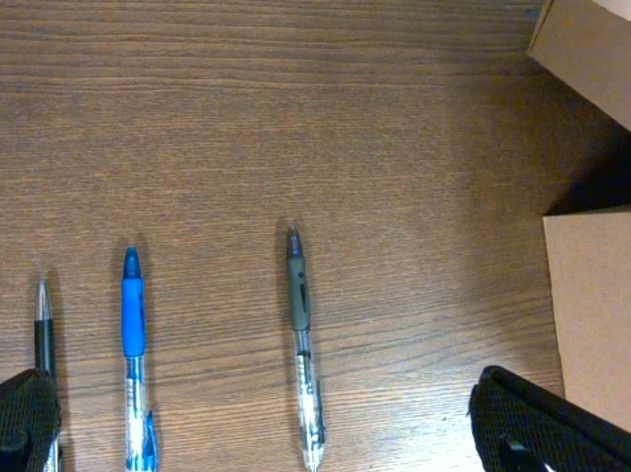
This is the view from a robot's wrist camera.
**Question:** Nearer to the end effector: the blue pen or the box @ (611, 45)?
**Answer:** The blue pen.

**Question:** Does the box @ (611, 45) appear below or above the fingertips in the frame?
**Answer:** Above.

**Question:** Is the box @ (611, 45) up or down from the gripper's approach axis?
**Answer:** Up.

